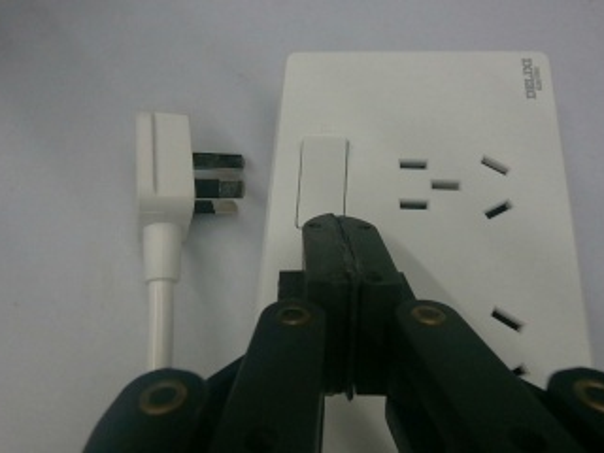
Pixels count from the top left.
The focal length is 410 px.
**Question:** I'm wondering how far the white rectangular plastic power strip at (455,102) is from the long white rocker switch at (323,180).
**Answer:** ~4.8 cm.

**Question:** Let me know the depth of the long white rocker switch at (323,180).
**Answer:** ~12.0 cm.

**Question:** Say which is nearer to the lens: the surface at (316,340) or the surface at (514,95).
**Answer:** The surface at (316,340).

**Question:** How much distance separates the camera from the white rectangular plastic power strip at (455,102)?
**Answer:** ~12.5 cm.

**Question:** What's the depth of the white three-pin plug at (168,174) in this frame?
**Answer:** ~11.7 cm.

**Question:** Between the white three-pin plug at (168,174) and the surface at (523,184), how far is it?
**Answer:** ~10.1 cm.

**Question:** Next: the surface at (336,38) or the surface at (523,184), which is closer to the camera?
**Answer:** The surface at (523,184).

